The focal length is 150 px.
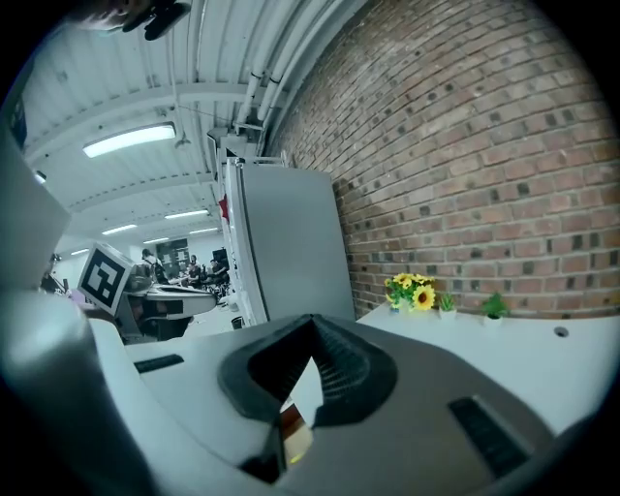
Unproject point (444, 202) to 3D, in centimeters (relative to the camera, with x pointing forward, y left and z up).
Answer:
(40.1, -46.9, 15.0)

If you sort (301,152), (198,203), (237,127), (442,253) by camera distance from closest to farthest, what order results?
(442,253)
(301,152)
(237,127)
(198,203)

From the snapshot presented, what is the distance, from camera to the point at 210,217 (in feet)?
11.175

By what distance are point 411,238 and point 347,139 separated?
24.66 inches

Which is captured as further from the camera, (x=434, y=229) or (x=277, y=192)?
(x=277, y=192)

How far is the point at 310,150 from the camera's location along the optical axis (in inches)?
40.02

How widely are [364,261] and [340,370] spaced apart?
764mm

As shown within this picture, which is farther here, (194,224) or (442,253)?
(194,224)

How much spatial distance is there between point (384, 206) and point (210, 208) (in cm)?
408.1

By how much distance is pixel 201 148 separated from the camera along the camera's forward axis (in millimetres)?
1733

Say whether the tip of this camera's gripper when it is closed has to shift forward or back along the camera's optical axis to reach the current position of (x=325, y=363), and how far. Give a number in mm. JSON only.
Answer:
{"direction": "back", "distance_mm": 22}

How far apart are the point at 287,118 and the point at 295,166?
60.0 cm

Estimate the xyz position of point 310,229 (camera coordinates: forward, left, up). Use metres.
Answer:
(0.702, 0.004, 0.079)

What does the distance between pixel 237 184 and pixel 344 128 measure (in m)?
0.666

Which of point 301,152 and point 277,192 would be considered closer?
point 277,192

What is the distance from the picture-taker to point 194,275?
3.532m

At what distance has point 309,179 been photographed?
0.723 meters

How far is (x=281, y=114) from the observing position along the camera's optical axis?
130.9 cm

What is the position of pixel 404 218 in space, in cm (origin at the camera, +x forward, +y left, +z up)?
(54.9, -39.1, 11.4)

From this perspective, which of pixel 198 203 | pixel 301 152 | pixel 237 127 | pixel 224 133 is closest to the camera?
pixel 301 152

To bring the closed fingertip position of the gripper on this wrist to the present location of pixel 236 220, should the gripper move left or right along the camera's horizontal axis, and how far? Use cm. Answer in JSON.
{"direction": "left", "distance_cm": 28.1}

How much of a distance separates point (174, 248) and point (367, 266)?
15.459 ft

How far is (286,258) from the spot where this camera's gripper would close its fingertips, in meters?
0.531

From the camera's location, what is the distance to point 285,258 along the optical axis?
625 mm

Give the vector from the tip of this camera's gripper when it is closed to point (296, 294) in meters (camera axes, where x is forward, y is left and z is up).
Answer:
(0.532, 0.057, -0.171)

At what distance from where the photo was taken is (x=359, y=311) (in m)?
0.869

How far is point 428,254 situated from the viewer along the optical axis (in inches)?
19.03
